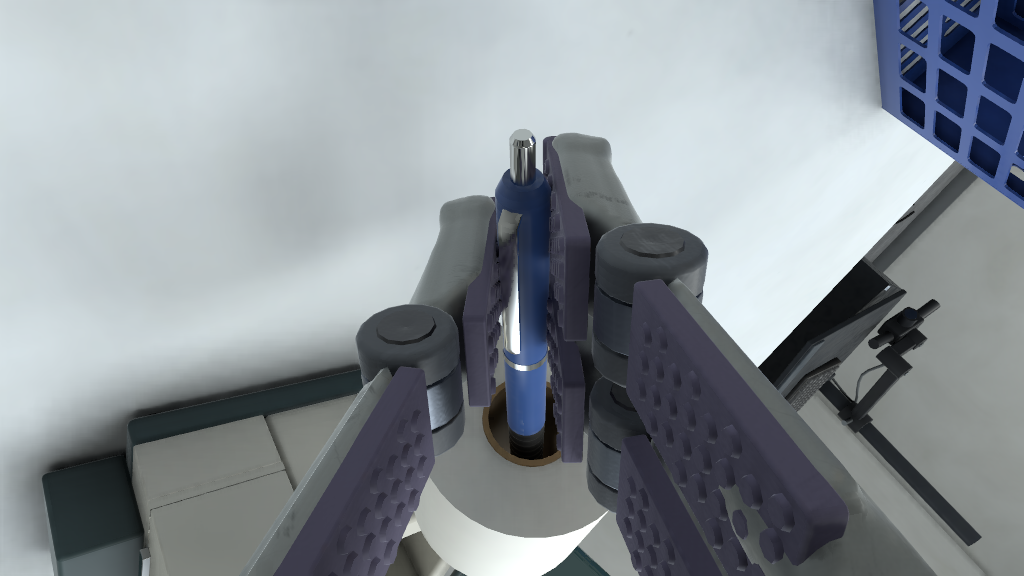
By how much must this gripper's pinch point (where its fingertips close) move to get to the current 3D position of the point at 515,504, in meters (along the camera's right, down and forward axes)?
(-0.002, 0.058, 0.036)

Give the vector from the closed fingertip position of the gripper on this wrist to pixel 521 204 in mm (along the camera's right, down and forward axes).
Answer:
(-1, -11, -19)

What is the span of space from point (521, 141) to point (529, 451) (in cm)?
9.9

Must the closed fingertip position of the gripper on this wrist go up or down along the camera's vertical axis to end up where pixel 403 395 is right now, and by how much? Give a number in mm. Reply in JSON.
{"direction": "down", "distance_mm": 17}

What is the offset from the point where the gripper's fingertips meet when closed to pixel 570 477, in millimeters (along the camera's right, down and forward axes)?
(13, 53, 42)

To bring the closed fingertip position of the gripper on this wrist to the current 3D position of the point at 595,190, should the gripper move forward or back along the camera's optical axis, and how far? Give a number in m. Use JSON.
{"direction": "back", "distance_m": 0.025}

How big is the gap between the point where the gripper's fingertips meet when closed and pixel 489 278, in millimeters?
21

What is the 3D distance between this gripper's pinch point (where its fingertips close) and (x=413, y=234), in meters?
0.145

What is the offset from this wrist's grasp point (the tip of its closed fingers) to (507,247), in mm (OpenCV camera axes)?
(-3, -4, -14)

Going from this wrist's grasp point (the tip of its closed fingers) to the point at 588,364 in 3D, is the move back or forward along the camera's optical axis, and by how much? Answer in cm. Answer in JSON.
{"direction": "back", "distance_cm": 1.7}

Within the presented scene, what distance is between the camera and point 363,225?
0.815 ft

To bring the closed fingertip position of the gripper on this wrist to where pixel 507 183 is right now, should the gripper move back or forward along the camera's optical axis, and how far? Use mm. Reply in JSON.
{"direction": "back", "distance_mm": 18}

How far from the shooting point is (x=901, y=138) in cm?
47.5

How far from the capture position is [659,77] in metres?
0.278

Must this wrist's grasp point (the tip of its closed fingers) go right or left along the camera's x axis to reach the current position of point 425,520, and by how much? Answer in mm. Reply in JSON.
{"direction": "left", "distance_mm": 29}

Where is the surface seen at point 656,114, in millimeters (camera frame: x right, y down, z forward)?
(65, -78, 296)

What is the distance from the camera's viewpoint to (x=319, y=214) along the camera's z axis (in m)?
0.233

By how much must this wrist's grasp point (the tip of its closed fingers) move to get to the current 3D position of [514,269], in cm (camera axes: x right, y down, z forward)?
(-0.2, 0.0, -1.0)
